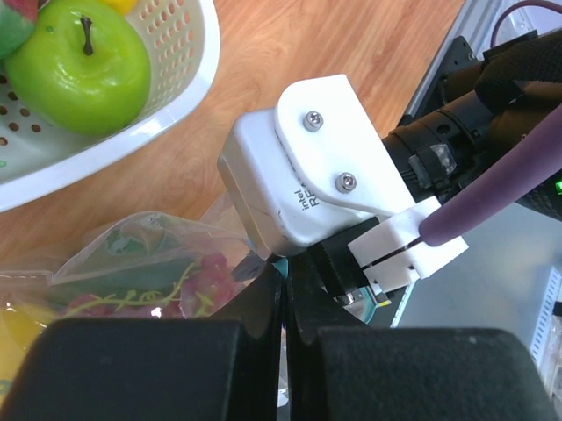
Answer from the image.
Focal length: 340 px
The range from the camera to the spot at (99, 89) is 19.7 centimetres.
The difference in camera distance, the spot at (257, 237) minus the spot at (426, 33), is -35.9 centimetres.
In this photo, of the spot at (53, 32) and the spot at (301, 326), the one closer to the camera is the spot at (301, 326).
